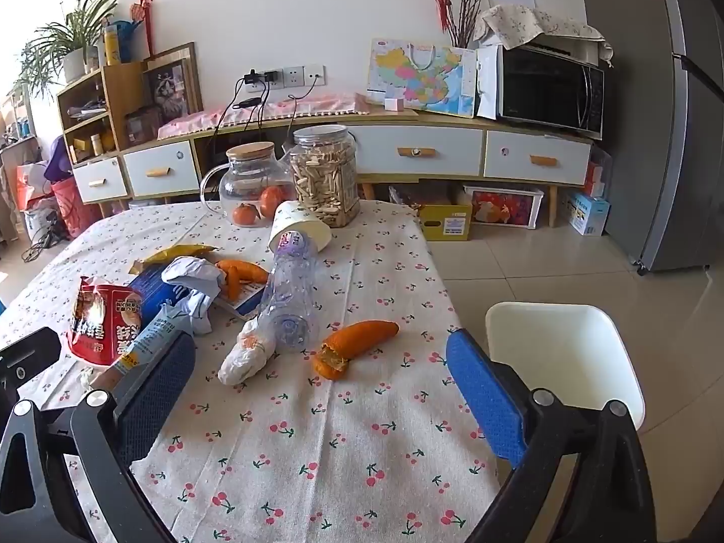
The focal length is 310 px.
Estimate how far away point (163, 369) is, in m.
0.09
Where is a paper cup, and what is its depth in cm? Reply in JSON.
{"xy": [290, 216], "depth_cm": 41.8}
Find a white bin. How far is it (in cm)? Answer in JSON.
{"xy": [563, 349], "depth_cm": 36.4}
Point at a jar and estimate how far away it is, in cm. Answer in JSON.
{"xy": [323, 154], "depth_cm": 44.3}
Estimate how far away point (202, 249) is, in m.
0.42
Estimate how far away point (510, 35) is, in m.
0.63
